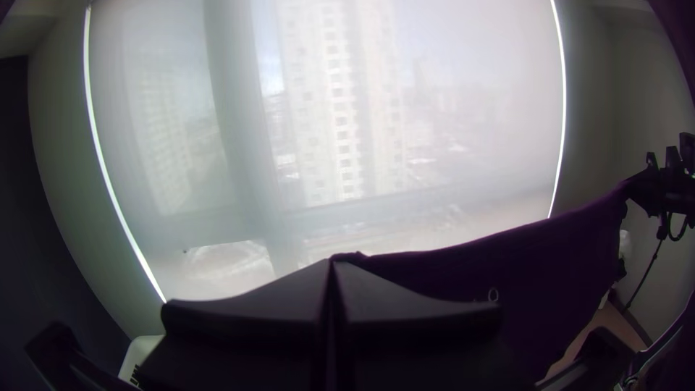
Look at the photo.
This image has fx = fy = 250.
Input: whether the spot at (x=221, y=93) is farther from the viewer than the spot at (x=402, y=129)
(yes/no)
Output: no
Input: whether the spot at (x=260, y=39) is farther from the viewer than the spot at (x=507, y=166)
(yes/no)
Output: no
Input: The spot at (x=430, y=23): less than 0.3 metres from camera? (yes/no)
Output: no
